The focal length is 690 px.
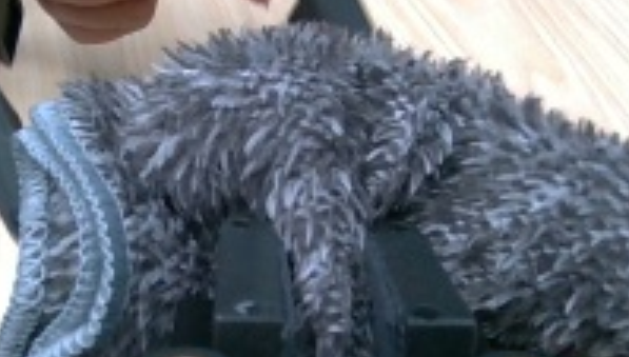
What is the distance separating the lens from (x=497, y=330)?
0.093 metres

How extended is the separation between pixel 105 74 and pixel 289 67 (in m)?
0.221

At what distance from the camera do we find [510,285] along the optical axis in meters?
0.092

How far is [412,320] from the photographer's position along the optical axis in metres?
0.072

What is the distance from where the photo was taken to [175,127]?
10.3 cm

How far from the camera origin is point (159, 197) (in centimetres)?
9.8

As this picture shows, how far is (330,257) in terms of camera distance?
0.088 metres

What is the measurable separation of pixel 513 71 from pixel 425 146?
0.223 metres

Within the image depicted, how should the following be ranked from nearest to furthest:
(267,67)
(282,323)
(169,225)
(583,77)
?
(282,323) → (169,225) → (267,67) → (583,77)

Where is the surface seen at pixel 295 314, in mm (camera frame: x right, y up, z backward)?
(-3, -17, -85)

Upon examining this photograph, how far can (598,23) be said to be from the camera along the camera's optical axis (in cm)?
33.0

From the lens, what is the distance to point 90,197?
9.5 cm

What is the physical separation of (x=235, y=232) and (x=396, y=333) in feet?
0.090

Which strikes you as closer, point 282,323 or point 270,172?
point 282,323

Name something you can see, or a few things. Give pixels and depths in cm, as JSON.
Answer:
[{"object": "cloth", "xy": [526, 197], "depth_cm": 9.8}]

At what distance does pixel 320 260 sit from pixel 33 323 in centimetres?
4.1

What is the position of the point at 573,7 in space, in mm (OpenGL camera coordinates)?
(120, 79, -339)

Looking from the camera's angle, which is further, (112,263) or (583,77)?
(583,77)
